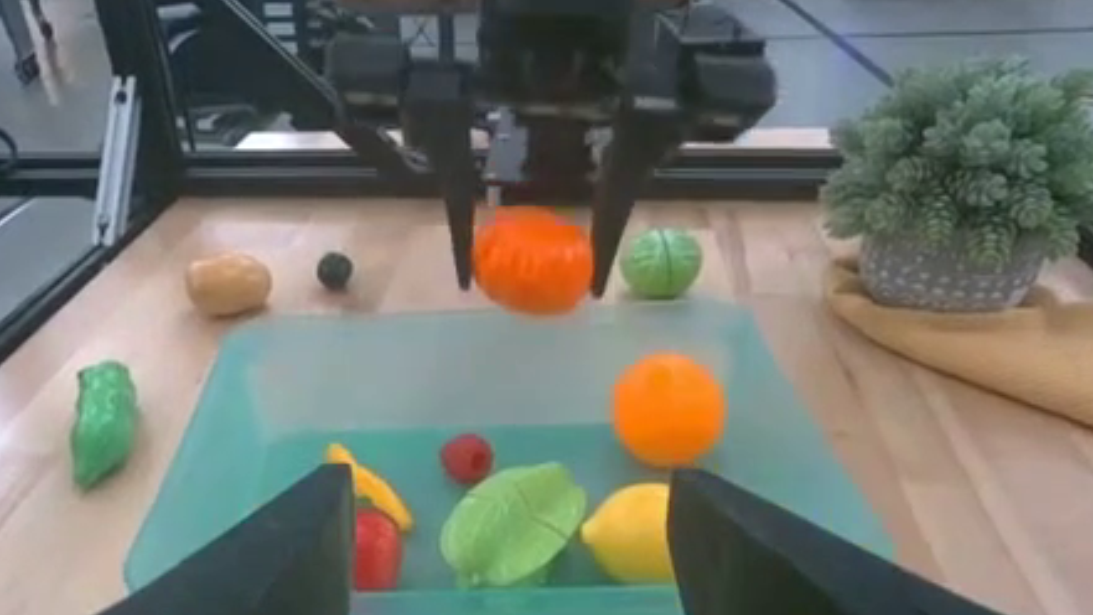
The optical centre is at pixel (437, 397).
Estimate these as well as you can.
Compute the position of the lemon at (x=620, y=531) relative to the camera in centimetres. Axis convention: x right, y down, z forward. (7.4, 5.7, 31.9)
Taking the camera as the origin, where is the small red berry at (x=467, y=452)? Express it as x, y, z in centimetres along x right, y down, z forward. (1.6, 3.1, 38.8)
